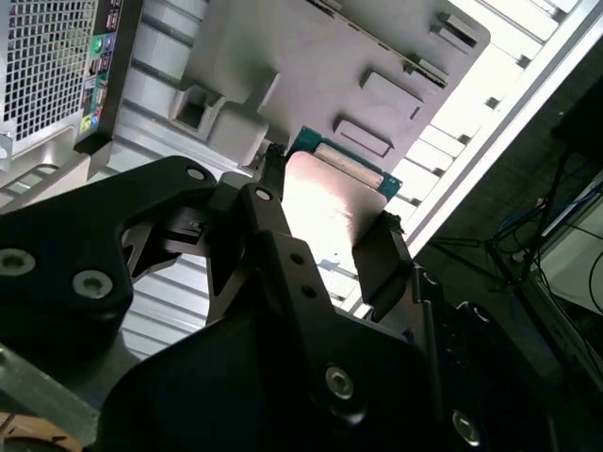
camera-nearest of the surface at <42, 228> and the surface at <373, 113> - The surface at <42, 228>.
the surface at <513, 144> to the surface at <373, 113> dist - 1078 mm.
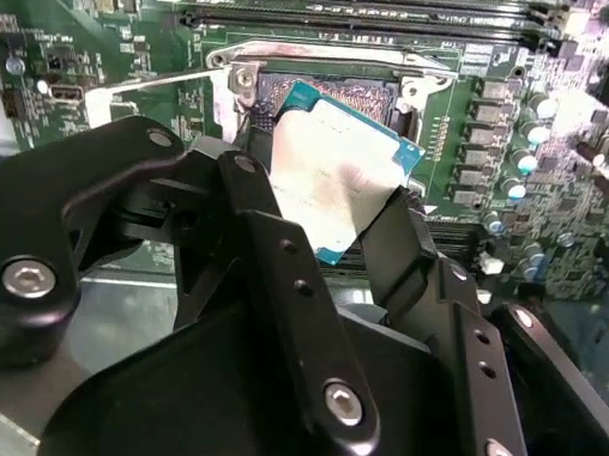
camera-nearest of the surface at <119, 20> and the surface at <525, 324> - The surface at <525, 324>.
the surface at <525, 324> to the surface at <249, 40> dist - 145 mm.
